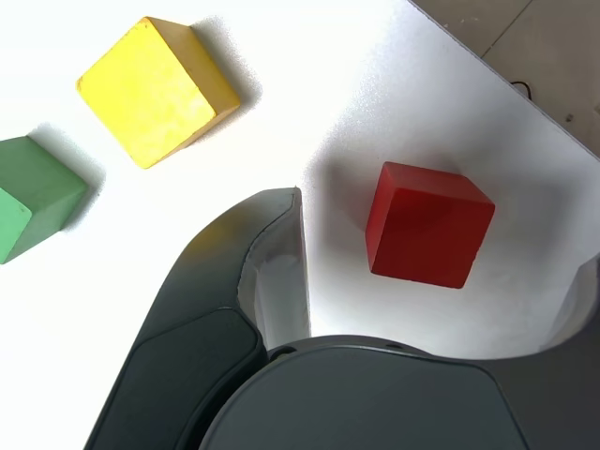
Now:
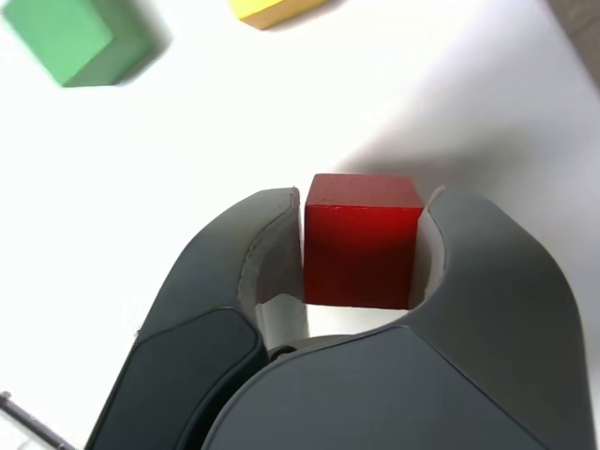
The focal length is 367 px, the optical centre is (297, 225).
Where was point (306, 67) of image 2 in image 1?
[241, 172]
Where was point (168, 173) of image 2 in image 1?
[140, 296]
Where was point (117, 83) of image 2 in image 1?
[66, 226]
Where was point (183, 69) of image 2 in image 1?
[123, 201]
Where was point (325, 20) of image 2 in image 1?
[246, 123]
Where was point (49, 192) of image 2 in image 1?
[37, 334]
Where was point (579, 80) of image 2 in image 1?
[536, 119]
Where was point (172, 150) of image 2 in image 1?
[137, 275]
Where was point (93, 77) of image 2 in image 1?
[34, 239]
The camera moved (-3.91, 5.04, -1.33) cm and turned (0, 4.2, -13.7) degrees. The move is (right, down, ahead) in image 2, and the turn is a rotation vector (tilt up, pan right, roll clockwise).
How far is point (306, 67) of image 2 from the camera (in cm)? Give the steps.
In image 1: (241, 172)
Lens distortion: small
Without the rotation = (241, 172) rotated by (0, -4.2, 13.7) degrees = (228, 156)
Shift in y = 156 - 67 = 89 px
Pixels from centre = 156 - 225 = -69 px
Depth = (focal length × move down - pixels from centre × move ahead) / shift = (367 × 5.04 - (-69) × (-1.33)) / 89 = (1849.68 - 91.77) / 89 = 1757.91 / 89 = 19.8 cm
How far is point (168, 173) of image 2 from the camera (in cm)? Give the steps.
In image 1: (140, 296)
Lens distortion: small
Without the rotation = (140, 296) rotated by (0, -4.2, 13.7) degrees = (94, 255)
Shift in y = 255 - 173 = 82 px
Pixels from centre = 255 - 225 = 30 px
Depth = (focal length × move down - pixels from centre × move ahead) / shift = (367 × 5.04 - 30 × (-1.33)) / 82 = (1849.68 - (-39.9)) / 82 = 1889.58 / 82 = 23.0 cm
